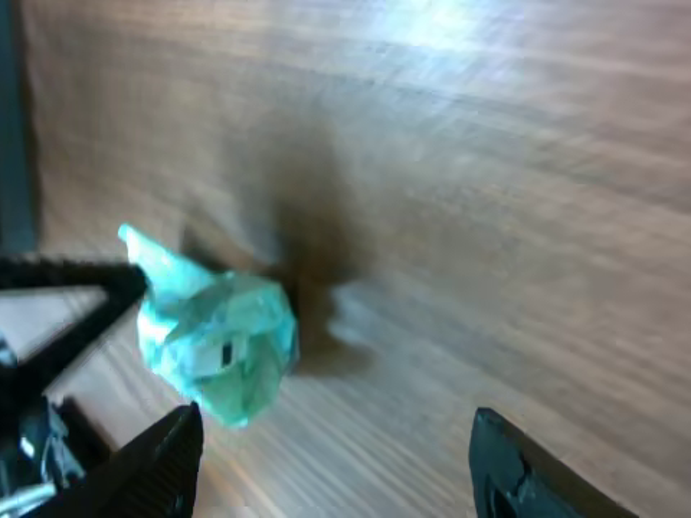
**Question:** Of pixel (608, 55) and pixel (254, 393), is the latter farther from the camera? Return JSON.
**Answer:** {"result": true}

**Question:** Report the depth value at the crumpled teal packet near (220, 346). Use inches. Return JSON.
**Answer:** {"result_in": 7.6}

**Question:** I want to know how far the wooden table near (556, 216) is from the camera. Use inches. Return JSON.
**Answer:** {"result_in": 4.9}

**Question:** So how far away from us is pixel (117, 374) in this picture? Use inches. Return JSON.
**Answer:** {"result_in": 14.2}

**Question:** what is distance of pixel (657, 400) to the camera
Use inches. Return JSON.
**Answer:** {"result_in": 4.6}

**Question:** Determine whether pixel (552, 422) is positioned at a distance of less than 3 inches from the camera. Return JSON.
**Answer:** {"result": false}

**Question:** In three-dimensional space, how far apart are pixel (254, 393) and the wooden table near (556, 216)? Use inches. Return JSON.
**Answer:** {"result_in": 5.3}

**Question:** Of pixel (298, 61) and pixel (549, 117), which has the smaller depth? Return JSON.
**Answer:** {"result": "pixel (549, 117)"}

